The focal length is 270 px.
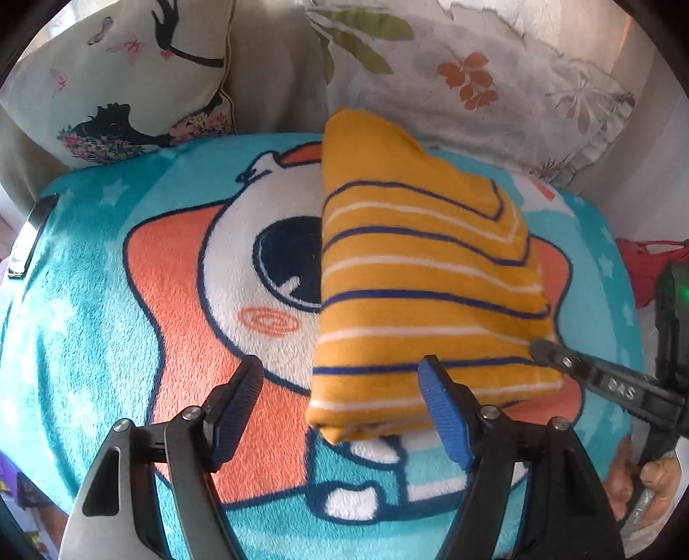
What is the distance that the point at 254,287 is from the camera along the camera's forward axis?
20.3 cm

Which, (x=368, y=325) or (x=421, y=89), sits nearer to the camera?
(x=368, y=325)

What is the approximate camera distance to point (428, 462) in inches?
6.30

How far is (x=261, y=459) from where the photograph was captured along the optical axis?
0.492 ft

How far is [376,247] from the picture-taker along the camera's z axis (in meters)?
0.158

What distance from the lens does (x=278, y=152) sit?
273 millimetres

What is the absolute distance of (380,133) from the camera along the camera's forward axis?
8.29 inches

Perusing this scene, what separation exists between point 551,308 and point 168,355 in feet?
1.252

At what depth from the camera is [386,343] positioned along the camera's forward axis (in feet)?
0.458

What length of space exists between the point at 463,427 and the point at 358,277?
10.3 centimetres

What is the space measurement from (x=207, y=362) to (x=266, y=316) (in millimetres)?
59

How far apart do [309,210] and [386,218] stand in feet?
0.316

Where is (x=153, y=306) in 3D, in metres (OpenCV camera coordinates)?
(-0.162, 0.016, 0.186)

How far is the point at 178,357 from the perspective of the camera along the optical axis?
0.172 meters

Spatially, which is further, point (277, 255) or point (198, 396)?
point (277, 255)

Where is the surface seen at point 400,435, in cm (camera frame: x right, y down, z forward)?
(4.3, 10.7, 16.9)

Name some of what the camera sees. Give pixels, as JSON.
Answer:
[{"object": "teal cartoon blanket", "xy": [86, 328]}]
